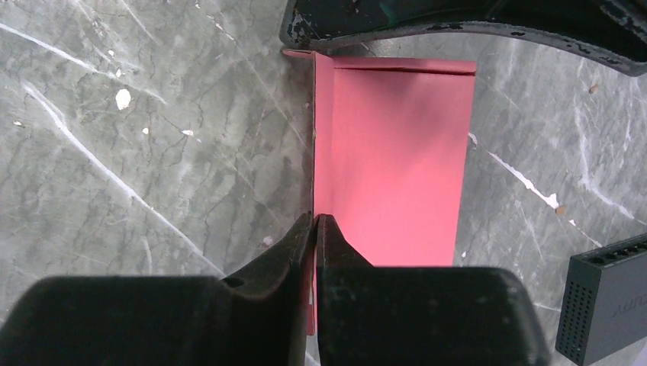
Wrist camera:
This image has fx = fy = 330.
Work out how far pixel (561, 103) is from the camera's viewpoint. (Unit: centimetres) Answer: 23.9 centimetres from the camera.
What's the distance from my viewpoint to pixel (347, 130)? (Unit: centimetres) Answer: Pixel (347, 130) sits about 15.8 centimetres away.
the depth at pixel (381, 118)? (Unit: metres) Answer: Approximately 0.161 metres.
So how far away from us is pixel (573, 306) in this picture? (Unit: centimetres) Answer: Estimated at 29.3 centimetres.
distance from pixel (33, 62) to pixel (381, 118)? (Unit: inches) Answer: Straight line: 5.7 inches.
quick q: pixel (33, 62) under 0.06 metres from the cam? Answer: No
